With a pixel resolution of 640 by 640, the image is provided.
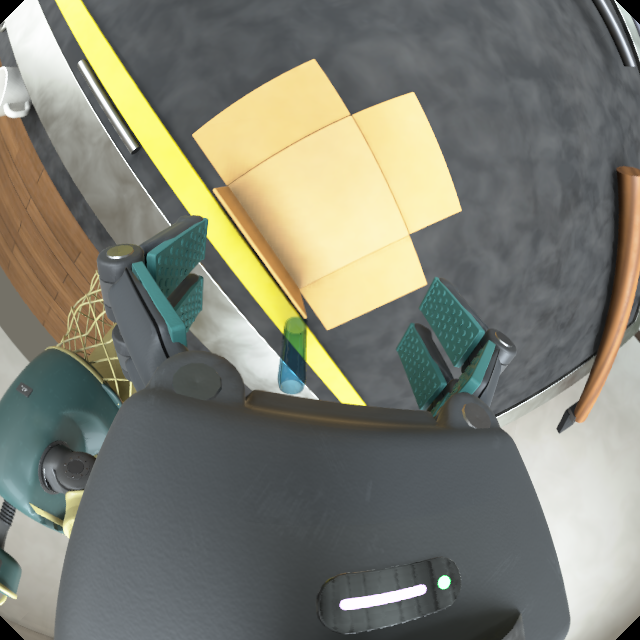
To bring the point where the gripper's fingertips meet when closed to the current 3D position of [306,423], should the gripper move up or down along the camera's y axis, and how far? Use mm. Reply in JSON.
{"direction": "down", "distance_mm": 30}

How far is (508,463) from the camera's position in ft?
0.119

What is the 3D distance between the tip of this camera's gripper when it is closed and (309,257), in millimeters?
136

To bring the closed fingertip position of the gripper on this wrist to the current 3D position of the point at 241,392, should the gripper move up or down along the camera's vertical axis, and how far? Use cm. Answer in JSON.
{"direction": "down", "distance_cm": 2.6}

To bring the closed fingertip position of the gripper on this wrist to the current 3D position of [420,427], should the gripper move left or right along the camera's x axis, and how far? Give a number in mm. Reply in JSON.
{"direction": "right", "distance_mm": 21}

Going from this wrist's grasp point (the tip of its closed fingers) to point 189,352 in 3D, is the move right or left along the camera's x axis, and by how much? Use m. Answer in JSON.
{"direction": "left", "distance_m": 0.021}

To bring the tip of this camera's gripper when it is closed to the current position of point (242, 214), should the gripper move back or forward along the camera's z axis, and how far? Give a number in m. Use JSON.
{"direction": "forward", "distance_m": 0.073}

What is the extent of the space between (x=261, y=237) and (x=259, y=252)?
4.8 cm

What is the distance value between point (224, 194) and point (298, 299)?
0.110m

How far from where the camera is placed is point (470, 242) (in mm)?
251

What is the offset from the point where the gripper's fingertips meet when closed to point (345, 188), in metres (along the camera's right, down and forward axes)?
(0.025, -0.105, 0.088)

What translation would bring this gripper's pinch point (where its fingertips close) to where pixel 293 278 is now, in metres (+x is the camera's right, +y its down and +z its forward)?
(-0.025, -0.029, 0.141)

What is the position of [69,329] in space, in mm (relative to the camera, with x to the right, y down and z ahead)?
(-926, 35, 656)

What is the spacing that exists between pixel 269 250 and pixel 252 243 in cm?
4.7

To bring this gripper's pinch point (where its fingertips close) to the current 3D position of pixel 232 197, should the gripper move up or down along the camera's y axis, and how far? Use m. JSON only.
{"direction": "up", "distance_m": 0.091}

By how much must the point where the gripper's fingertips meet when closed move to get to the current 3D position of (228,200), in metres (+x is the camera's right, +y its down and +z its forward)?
(-0.068, -0.077, 0.050)

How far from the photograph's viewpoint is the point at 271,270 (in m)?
0.198

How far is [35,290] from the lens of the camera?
120.4 cm

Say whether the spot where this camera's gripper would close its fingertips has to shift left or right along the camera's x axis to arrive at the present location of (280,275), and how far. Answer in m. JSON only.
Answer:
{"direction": "left", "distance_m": 0.030}

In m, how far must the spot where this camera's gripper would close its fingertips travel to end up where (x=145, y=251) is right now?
0.080
